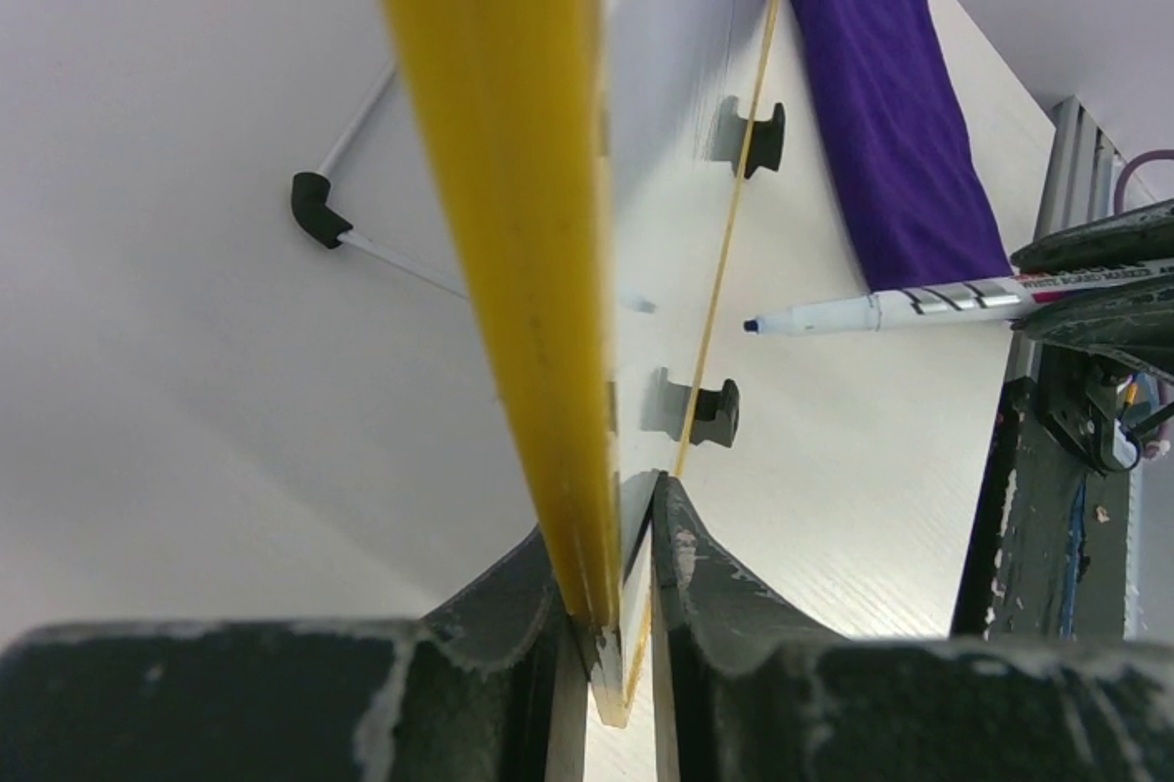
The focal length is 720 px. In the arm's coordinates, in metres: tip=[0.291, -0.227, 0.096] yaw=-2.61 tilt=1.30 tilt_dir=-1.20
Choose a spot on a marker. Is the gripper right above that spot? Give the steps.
Marker: at (985, 299)
Spot straight below the gripper: (474, 555)
Offset right in the image ≈ 0.078 m
Offset up in the image ≈ 0.046 m
Image right, in the arm's axes = (cos(yaw), sin(yaw)) = (cos(-2.61), sin(-2.61)) = (-0.862, -0.507)
Image up, in the arm's axes = (-sin(yaw), cos(yaw)) = (0.507, -0.862)
Move = offset right × image right + offset up × image up = 0.078 × (-0.862, -0.507) + 0.046 × (0.507, -0.862) = (-0.044, -0.079) m
Goal = tip + move = (0.291, -0.227) + (-0.044, -0.079) = (0.247, -0.306) m
Distance to move = √((-0.044)² + (-0.079)²) = 0.090 m
Lined up (within 0.02 m)? 0.090 ≥ 0.02, so no
